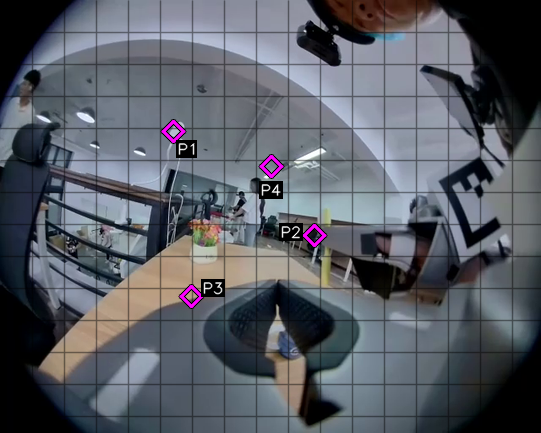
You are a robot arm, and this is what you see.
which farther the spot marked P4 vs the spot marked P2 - the spot marked P4
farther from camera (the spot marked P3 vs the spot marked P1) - the spot marked P1
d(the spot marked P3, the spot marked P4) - 558 centimetres
